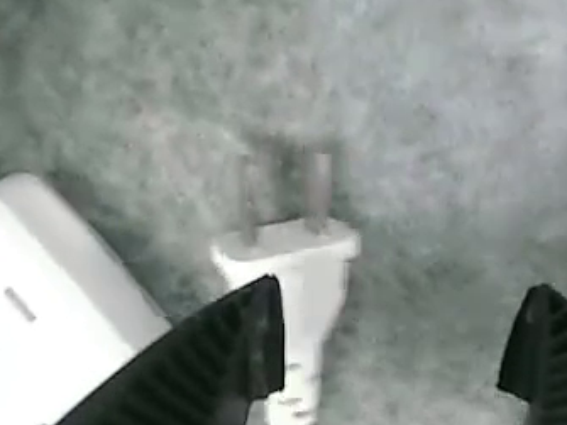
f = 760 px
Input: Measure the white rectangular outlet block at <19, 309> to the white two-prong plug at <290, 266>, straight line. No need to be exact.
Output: ~4 cm
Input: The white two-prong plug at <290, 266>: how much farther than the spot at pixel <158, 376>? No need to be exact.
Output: By about 3 cm.
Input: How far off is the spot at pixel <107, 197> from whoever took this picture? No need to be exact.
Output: That's 14 cm.
